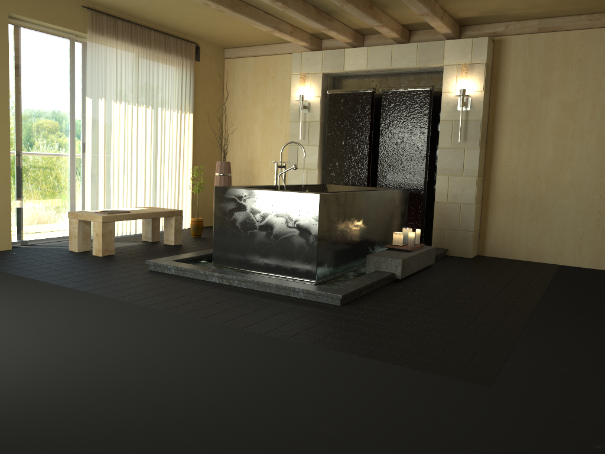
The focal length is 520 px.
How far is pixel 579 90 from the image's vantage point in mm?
5543

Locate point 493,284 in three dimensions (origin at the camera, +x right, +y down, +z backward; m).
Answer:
(1.66, 0.57, -4.57)

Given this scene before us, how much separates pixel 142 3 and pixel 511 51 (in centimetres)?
411

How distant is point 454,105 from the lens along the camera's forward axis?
5884mm

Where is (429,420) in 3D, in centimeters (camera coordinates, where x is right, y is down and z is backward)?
(50, 78, -204)

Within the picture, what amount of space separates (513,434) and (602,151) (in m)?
4.49

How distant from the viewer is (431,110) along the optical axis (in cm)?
609

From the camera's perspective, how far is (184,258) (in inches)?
187

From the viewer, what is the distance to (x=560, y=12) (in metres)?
5.46

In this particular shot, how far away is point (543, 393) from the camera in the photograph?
233 cm

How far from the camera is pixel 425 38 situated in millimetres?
6318

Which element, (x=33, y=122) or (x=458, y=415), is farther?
(x=33, y=122)

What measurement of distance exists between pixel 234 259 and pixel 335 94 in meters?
3.00

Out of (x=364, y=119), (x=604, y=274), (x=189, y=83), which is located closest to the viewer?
(x=604, y=274)

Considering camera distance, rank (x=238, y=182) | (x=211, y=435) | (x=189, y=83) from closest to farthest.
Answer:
(x=211, y=435)
(x=189, y=83)
(x=238, y=182)

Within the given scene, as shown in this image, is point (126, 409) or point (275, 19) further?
point (275, 19)

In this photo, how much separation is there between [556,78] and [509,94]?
49 cm

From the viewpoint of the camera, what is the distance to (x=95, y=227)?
5107 millimetres

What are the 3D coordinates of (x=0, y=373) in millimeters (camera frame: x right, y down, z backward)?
(-1325, 679, -2298)

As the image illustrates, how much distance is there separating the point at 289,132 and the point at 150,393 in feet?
18.3

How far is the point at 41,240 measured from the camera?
5.73m

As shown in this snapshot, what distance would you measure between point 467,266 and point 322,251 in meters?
1.95

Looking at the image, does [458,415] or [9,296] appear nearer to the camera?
[458,415]
